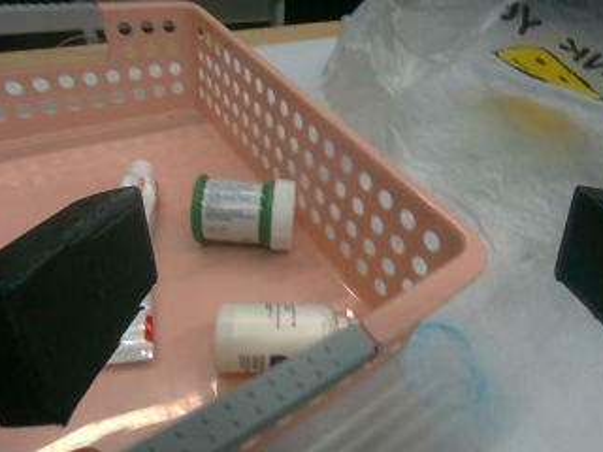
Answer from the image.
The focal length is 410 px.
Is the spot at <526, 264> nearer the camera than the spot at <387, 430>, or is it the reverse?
the spot at <387, 430>

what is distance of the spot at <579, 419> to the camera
187 mm

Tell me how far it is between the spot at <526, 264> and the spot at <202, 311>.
204 mm

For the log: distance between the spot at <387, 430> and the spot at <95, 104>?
291 mm

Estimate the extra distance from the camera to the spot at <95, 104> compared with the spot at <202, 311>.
96 mm

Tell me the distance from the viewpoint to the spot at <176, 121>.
335 mm

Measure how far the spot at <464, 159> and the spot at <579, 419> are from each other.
213 mm

